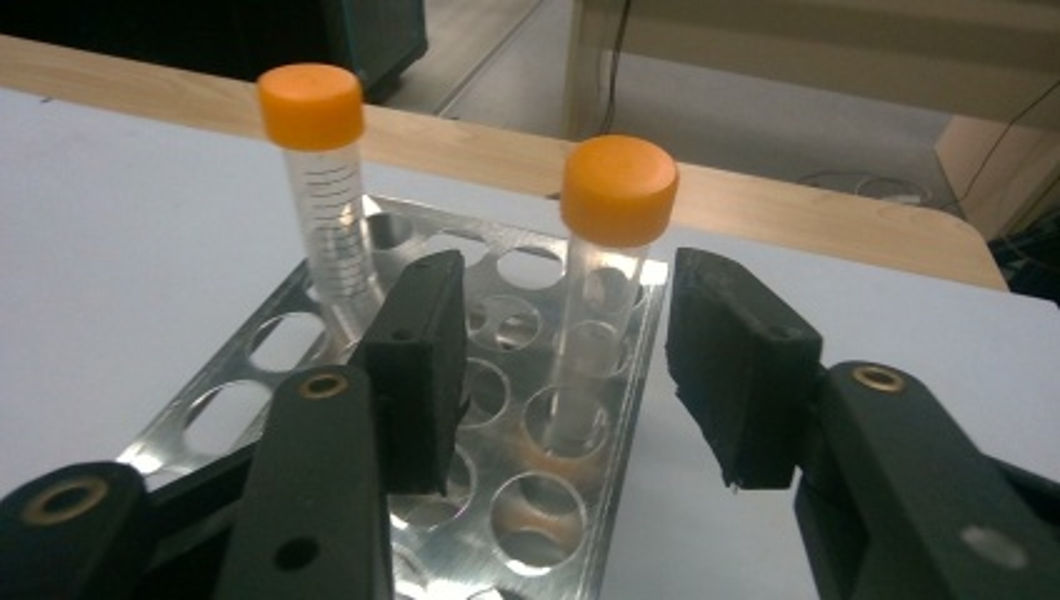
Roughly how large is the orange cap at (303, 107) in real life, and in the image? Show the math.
True size ≈ 2.0 cm
Opposite edges: (261, 107), (361, 107)
Apparent size = 361 - 261 = 100 px
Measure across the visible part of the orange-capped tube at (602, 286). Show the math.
True size ≈ 6.7 cm
Opposite edges: (574, 456), (627, 138)
Apparent size = sqrt((627 - 574)^2 + (456 - 138)^2) = 322 px
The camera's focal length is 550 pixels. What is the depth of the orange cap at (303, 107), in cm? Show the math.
Distance from the camera = focal length * true size / apparent size = 550 * 2.0 / 100 = 11.0 cm
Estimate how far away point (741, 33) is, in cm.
123.3
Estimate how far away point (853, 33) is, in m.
1.16
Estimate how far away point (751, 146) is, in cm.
174.0
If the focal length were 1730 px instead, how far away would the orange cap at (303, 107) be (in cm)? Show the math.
Distance from the camera = focal length * true size / apparent size = 1730 * 2.0 / 100 = 34.6 cm
